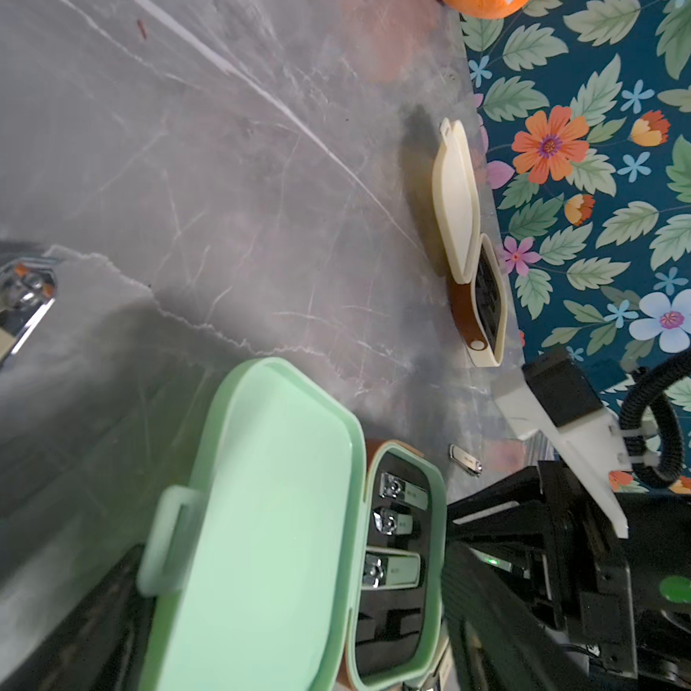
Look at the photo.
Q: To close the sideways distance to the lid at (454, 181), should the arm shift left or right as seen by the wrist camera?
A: right
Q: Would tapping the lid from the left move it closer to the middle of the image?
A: no
